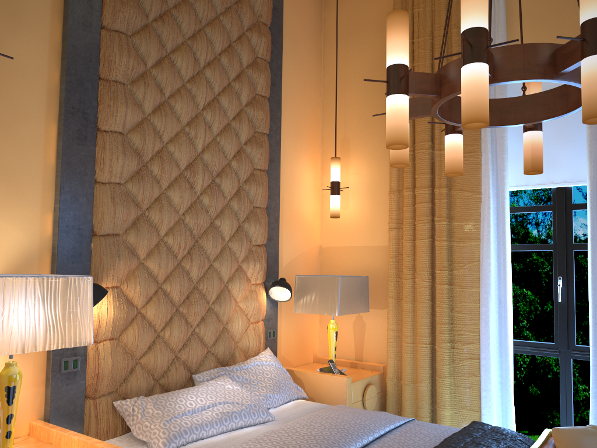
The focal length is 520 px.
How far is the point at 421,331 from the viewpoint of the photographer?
398 cm

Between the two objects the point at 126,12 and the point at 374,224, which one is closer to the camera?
the point at 126,12

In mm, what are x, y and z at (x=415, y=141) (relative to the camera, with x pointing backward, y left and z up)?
(-4123, -937, 745)

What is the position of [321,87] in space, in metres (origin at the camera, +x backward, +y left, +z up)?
(-4.93, -0.22, 1.40)

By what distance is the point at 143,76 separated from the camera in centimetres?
311

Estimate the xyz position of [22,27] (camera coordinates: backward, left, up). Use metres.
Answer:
(-2.60, 1.39, 1.04)

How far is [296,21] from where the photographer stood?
4605 mm

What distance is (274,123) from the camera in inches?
166

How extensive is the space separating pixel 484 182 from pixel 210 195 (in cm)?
202

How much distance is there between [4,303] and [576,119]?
3882 millimetres

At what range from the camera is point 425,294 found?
399 cm

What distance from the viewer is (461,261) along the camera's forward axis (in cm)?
391

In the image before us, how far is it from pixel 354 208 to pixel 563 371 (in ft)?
6.84

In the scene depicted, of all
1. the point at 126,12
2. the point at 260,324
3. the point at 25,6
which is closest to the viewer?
the point at 25,6

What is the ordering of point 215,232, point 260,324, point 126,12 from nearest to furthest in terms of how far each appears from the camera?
1. point 126,12
2. point 215,232
3. point 260,324

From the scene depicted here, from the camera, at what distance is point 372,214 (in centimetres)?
454

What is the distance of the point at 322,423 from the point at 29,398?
1.52 meters

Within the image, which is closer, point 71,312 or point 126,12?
point 71,312

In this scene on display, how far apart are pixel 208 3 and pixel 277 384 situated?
2.66 metres

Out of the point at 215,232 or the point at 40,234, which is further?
the point at 215,232

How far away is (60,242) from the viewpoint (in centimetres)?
268

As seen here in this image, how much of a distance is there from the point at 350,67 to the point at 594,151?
7.28 feet

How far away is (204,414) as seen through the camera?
288cm
